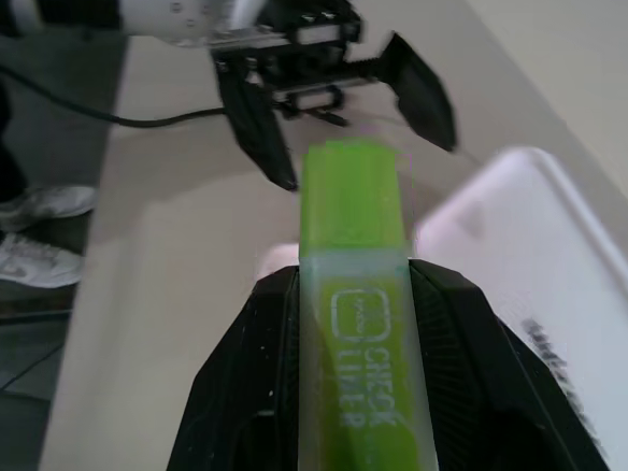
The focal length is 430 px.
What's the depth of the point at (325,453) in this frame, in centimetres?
About 7.4 cm

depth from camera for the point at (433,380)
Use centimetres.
About 7.5 cm

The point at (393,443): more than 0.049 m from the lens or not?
Yes

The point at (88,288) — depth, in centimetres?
About 24.7 cm

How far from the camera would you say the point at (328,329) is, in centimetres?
About 8.3 cm

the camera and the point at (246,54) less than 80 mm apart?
No

